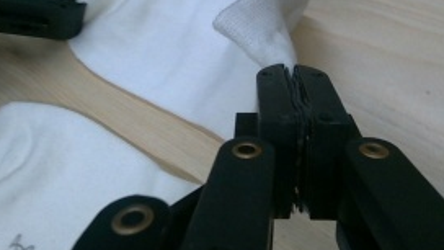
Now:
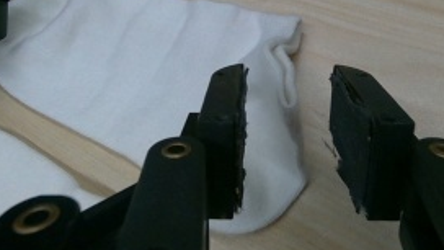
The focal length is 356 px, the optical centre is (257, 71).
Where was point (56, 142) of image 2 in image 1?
[132, 126]
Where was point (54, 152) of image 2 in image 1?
[131, 135]
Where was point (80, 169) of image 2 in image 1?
[158, 151]
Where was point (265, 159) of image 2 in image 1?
hidden
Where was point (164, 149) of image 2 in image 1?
on the gripper
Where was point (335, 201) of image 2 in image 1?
hidden
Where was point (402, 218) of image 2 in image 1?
on the gripper
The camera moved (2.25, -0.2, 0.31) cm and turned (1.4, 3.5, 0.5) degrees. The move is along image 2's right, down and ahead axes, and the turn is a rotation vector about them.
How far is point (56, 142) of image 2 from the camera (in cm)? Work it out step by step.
Match in image 1: (132, 126)
Lens distortion: small
Corrected for the turn = (132, 126) rotated by (-1.4, -3.5, -0.5) degrees = (107, 138)
Disparity in x = 107 - 56 = 51 px
Pixels from centre = 107 - 257 = -150 px
Depth = (focal length × move right - pixels from centre × move ahead) / disparity = (356 × 2.25 - (-150) × 0.31) / 51 = (801 - (-46.5)) / 51 = 847.5 / 51 = 16.6 cm
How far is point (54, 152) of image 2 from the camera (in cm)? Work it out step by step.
Match in image 1: (131, 135)
Lens distortion: small
Corrected for the turn = (131, 135) rotated by (-1.4, -3.5, -0.5) degrees = (106, 147)
Disparity in x = 106 - 54 = 52 px
Pixels from centre = 106 - 257 = -151 px
Depth = (focal length × move right - pixels from centre × move ahead) / disparity = (356 × 2.25 - (-151) × 0.31) / 52 = (801 - (-46.81)) / 52 = 847.81 / 52 = 16.3 cm
